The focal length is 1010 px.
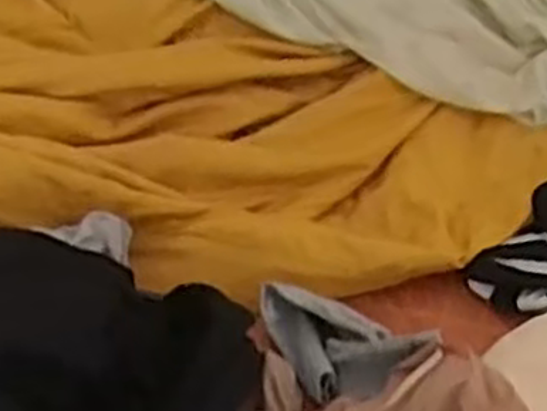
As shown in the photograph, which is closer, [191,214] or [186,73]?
[191,214]

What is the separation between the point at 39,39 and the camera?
117.6cm

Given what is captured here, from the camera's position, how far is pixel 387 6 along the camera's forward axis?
45.22 inches

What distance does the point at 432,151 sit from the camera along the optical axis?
1104mm

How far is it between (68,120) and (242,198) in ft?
0.643

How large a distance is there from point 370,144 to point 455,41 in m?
0.168

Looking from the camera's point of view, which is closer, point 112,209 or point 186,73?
point 112,209

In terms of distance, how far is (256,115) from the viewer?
1.111 meters

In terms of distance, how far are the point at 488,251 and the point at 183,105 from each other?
1.178 ft

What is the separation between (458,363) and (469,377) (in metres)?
0.019

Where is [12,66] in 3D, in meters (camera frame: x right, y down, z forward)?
(-0.273, -0.146, 1.105)

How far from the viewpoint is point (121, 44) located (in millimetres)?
1184

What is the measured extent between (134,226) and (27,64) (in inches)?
9.55

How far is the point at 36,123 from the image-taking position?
1.065 m

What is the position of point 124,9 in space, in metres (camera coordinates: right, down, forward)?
(-0.171, -0.227, 1.209)

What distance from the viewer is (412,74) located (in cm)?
114.5

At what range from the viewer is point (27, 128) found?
1063 millimetres

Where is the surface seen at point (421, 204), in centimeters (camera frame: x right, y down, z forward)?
(15.7, -0.2, 106.6)

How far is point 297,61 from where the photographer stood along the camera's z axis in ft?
3.786

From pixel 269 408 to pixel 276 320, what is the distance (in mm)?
94

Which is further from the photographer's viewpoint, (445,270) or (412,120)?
(412,120)
